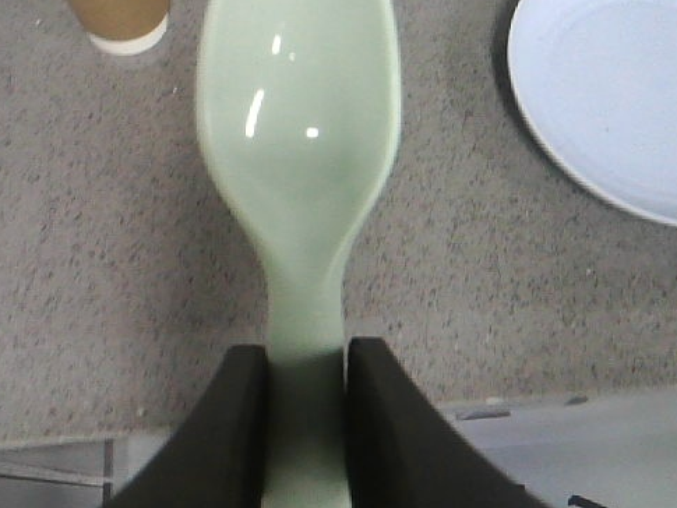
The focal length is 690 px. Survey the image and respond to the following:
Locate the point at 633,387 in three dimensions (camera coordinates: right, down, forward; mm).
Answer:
(167, 76, 411)

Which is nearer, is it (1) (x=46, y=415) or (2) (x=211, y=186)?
(1) (x=46, y=415)

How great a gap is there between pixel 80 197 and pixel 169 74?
104 mm

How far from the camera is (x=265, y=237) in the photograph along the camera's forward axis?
12.7cm

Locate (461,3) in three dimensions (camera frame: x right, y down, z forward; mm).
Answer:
(89, -182, 498)

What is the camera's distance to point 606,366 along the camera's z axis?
414 mm

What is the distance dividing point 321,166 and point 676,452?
113.0cm

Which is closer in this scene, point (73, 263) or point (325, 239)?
point (325, 239)

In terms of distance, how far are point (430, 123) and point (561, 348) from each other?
163 millimetres

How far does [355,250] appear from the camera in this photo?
0.423 metres

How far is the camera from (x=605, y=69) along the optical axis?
47.6 cm

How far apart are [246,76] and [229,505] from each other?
10.3 cm

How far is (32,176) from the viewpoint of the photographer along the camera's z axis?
42.4cm

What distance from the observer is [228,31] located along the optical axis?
15.5 cm

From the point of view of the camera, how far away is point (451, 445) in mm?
85

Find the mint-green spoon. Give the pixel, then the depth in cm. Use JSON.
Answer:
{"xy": [300, 106], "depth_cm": 15.0}

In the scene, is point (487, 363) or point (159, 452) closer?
point (159, 452)

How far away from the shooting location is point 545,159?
1.502 ft
